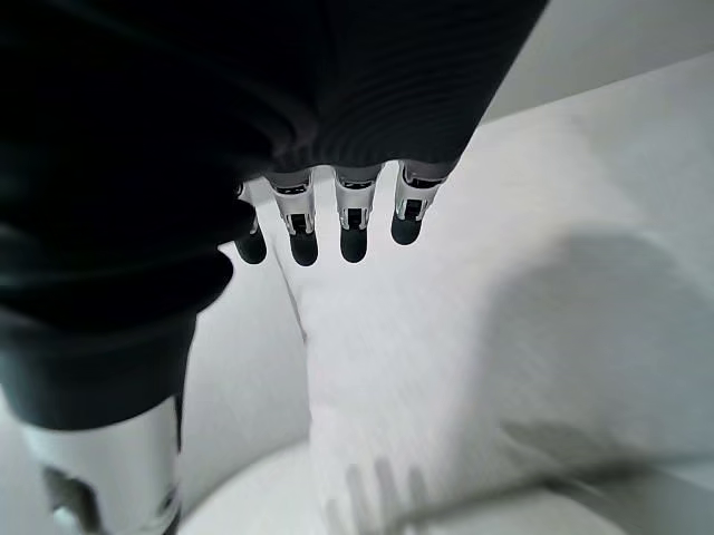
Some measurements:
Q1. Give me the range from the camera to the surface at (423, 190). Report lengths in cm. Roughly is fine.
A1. 12 centimetres, roughly.

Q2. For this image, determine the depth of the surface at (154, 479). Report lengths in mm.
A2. It's about 73 millimetres away.

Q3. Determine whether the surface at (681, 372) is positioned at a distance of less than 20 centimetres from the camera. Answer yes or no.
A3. no

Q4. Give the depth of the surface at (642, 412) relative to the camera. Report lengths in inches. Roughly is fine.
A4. I'd say 11 inches.

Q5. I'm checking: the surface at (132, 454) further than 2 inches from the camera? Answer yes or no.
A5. yes

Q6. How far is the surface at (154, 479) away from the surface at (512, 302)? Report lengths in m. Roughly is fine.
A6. Just about 0.28 metres.

